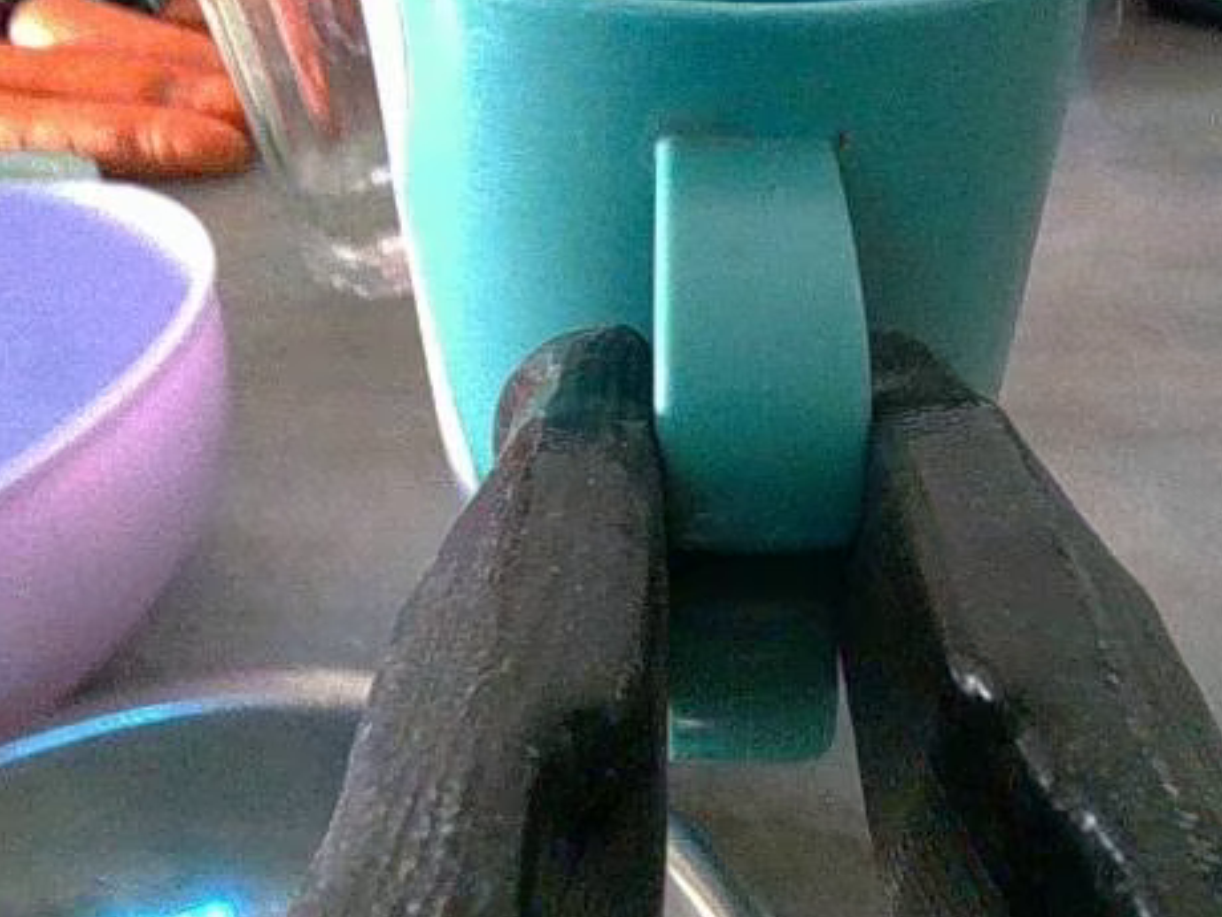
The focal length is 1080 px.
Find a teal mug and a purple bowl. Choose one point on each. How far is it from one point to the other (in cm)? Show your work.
Teal mug: pixel (726, 91), depth ≈ 8.7 cm
Purple bowl: pixel (41, 322), depth ≈ 20.8 cm
Gap in the image plane ≈ 13.2 cm
Depth gap = 20.8 - 8.7 = 12.1 cm
Total distance = √(gap in the image plane² + depth gap²) = √(13.2² + 12.1²) = 17.9 cm
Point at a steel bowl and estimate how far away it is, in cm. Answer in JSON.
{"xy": [131, 841], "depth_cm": 13.4}
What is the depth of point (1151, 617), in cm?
6.3
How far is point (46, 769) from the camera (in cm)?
13.5
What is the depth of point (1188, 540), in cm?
18.7
